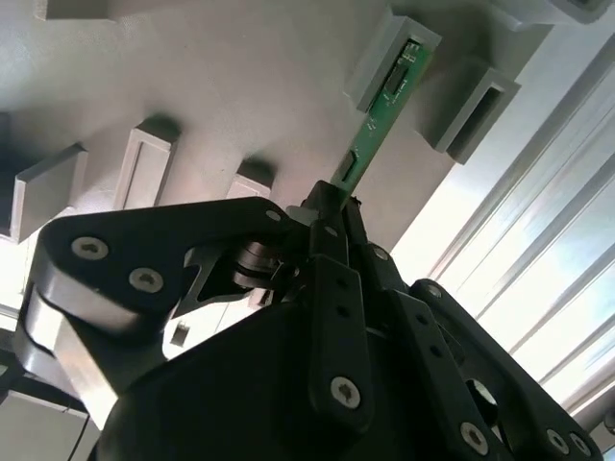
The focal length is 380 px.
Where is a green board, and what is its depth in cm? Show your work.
Location: (405, 76)
Edges: (341, 188), (421, 45)
Apparent size = √((421 - 341)² + (188 - 45)²) = 164 px
Actual size ≈ 5.9 cm
Distance = focal length · actual size / apparent size = 380 · 5.9 / 164 = 13.7 cm
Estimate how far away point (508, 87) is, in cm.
13.7
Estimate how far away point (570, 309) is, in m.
0.228
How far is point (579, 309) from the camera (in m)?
0.228
